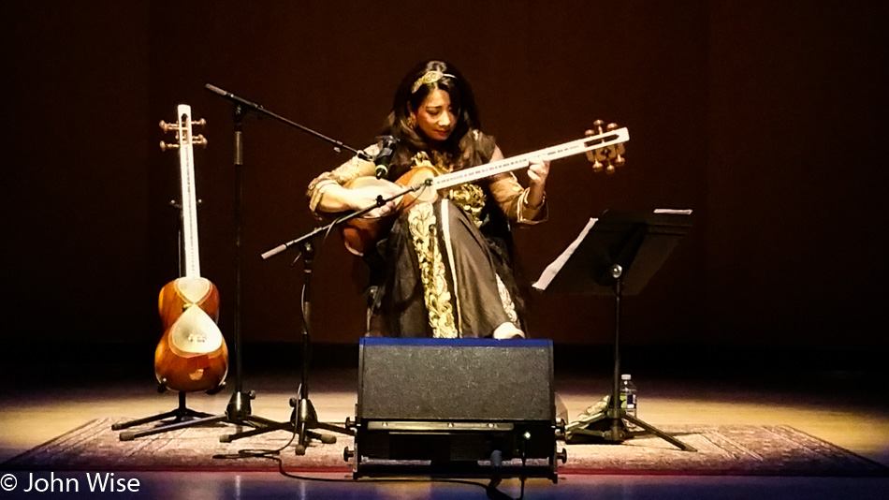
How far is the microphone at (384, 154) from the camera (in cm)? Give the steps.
Opposite edges: (390, 135), (377, 178)
Physical span across the line of sight ≈ 13.3 cm
Apparent span = sqrt((390 - 377)^2 + (178 - 135)^2) = 45 px
Focal length ≈ 2240 px
Distance from the camera = focal length * physical span / apparent span = 2240 * 13.3 / 45 = 662.0 cm
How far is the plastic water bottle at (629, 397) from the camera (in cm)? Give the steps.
Opposite edges: (628, 374), (628, 413)
Physical span across the line of sight ≈ 14.0 cm
Apparent span = 413 - 374 = 39 px
Distance from the camera = focal length * physical span / apparent span = 2240 * 14.0 / 39 = 804.1 cm
